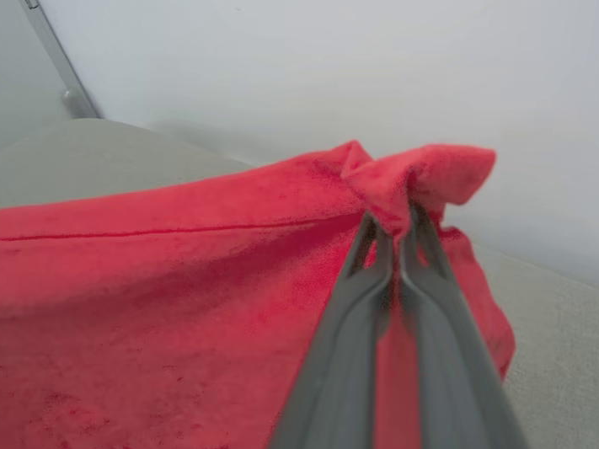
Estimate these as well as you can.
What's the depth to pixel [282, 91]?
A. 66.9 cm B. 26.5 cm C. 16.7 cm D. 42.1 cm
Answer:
A
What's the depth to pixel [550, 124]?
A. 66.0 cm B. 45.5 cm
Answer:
B
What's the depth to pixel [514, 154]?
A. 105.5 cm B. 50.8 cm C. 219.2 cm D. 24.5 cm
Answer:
B
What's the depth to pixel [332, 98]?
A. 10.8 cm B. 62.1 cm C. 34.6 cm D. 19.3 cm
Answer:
B
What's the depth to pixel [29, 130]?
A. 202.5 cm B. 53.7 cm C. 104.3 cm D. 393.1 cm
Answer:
C
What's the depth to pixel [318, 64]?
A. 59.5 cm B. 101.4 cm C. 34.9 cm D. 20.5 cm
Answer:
A
